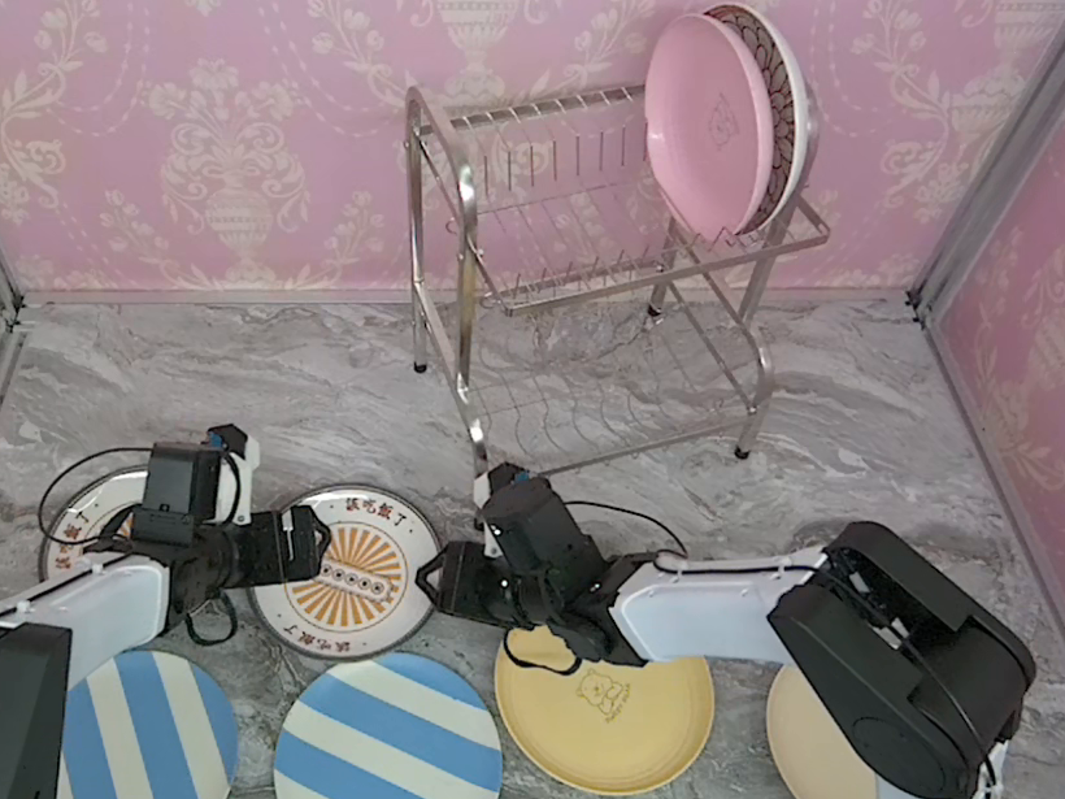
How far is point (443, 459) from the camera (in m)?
1.082
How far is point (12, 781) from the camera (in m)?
0.467
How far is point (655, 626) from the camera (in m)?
0.677
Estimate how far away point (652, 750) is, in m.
0.862
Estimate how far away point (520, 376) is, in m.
1.168
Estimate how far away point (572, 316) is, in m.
1.220
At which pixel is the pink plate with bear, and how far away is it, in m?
(690, 94), 0.905 m
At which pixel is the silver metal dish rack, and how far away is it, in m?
(582, 326), 1.211 m
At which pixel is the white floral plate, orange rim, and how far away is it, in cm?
(790, 91), 76.7 cm
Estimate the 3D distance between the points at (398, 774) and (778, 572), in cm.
43.0
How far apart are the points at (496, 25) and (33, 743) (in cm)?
79.2
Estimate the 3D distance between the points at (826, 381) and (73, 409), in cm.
89.1
